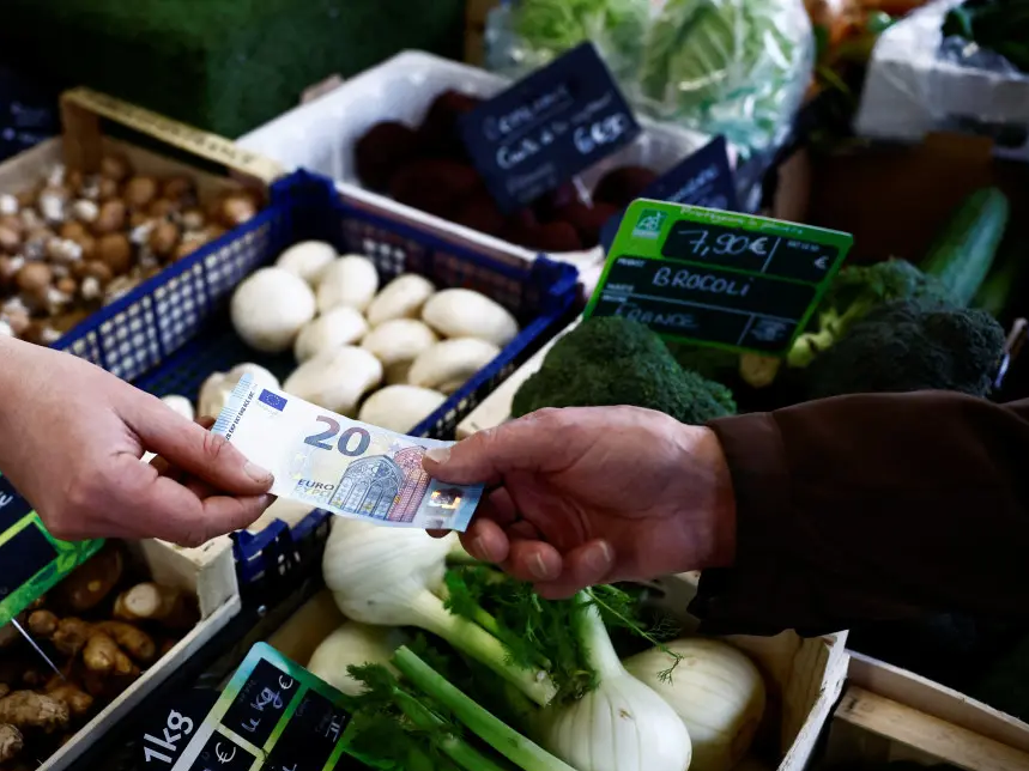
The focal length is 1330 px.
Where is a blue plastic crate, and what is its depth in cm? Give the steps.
Pixel: (205, 333)
Edges: (59, 346), (571, 267)
Span in the image = √((571 − 59)² + (346 − 267)²) = 518 px
Actual span ≈ 36.5 cm
Distance from the camera = focal length × actual span ÷ span in the image = 1330 × 36.5 ÷ 518 = 93.7 cm
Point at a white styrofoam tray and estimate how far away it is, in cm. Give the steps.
Pixel: (410, 103)
Edges: (246, 134), (706, 143)
Span in the image = √((706 − 246)² + (143 − 134)²) = 460 px
Actual span ≈ 37.9 cm
Distance from the camera = focal length × actual span ÷ span in the image = 1330 × 37.9 ÷ 460 = 109.6 cm
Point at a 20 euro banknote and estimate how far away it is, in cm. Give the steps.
Pixel: (342, 461)
Edges: (224, 411), (472, 517)
Span in the image = √((472 − 224)² + (517 − 411)²) = 270 px
Actual span ≈ 12.7 cm
Distance from the camera = focal length × actual span ÷ span in the image = 1330 × 12.7 ÷ 270 = 62.6 cm
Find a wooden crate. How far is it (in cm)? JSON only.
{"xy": [96, 145], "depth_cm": 108.9}
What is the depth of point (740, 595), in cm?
61.2
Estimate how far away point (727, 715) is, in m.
0.68
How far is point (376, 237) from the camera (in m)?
0.97
